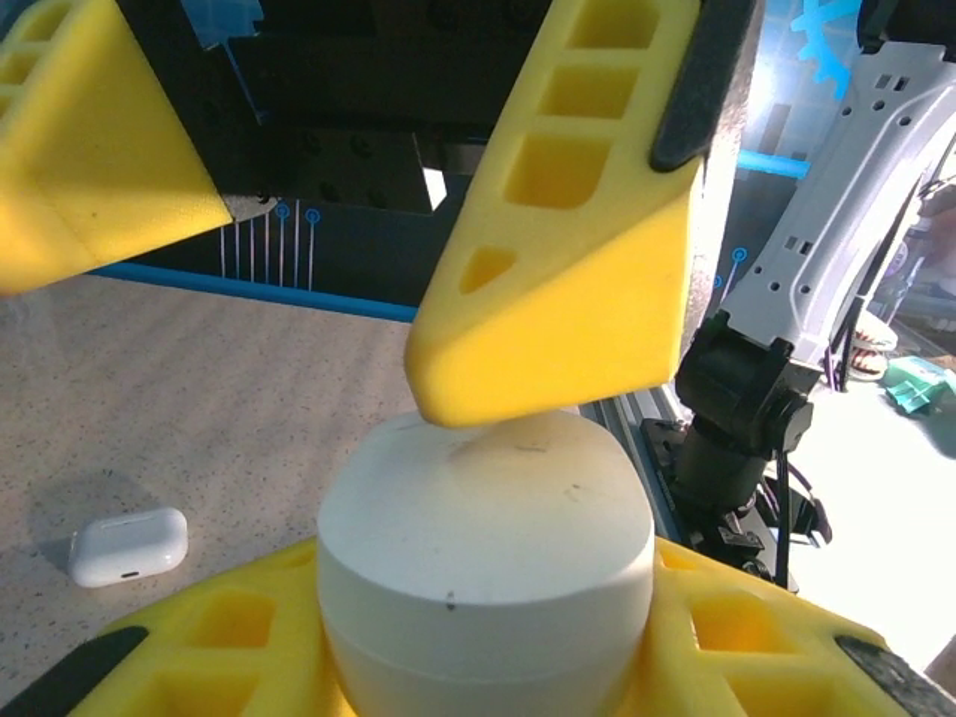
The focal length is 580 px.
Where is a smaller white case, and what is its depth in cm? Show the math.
Pixel: (135, 545)
Edges: (121, 515), (133, 578)
Apparent span = √((133 - 121)² + (578 - 515)²) = 64 px
True span ≈ 3.8 cm
Distance = focal length · true span / apparent span = 580 · 3.8 / 64 = 34.4 cm
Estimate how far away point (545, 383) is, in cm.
7.0
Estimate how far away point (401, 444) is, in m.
0.078
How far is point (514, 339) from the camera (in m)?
0.064
